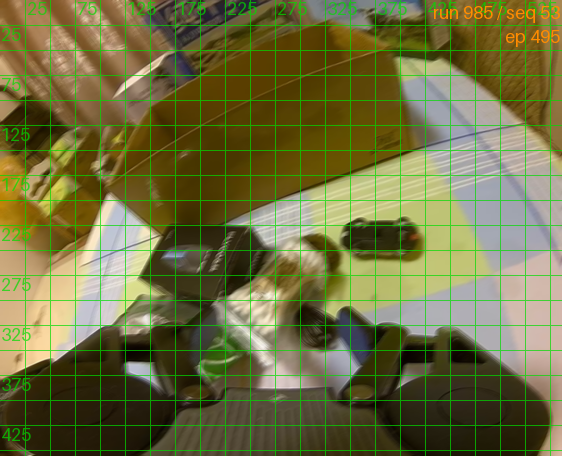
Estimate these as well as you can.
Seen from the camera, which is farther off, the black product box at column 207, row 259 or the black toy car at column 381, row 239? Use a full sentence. Looking at the black product box at column 207, row 259 and the black toy car at column 381, row 239, the one further back is the black product box.
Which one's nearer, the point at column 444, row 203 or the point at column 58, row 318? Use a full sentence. In this photo, of the point at column 444, row 203 and the point at column 58, row 318, the one closer to the camera is the point at column 444, row 203.
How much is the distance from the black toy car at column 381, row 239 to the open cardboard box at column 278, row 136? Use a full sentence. From the black toy car at column 381, row 239 to the open cardboard box at column 278, row 136 it is 13.6 centimeters.
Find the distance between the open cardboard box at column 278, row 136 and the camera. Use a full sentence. From the lens, the open cardboard box at column 278, row 136 is about 26.1 centimeters away.
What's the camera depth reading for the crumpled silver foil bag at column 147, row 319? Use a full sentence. The crumpled silver foil bag at column 147, row 319 sits 23.5 centimeters from the camera.
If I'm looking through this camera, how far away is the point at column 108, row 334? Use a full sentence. The camera sees the point at column 108, row 334 at a depth of 7.4 centimeters.
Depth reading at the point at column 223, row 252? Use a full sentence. From the lens, the point at column 223, row 252 is about 25.3 centimeters away.
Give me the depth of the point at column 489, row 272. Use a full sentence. Seen from the camera, the point at column 489, row 272 lies at a depth of 17.9 centimeters.
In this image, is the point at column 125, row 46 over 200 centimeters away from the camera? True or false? false
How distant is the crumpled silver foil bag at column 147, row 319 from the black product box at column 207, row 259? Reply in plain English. Straight-line distance, the black product box at column 207, row 259 to the crumpled silver foil bag at column 147, row 319: 8.4 centimeters.
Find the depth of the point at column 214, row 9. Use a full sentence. The distance between the lens and the point at column 214, row 9 is 34.5 centimeters.
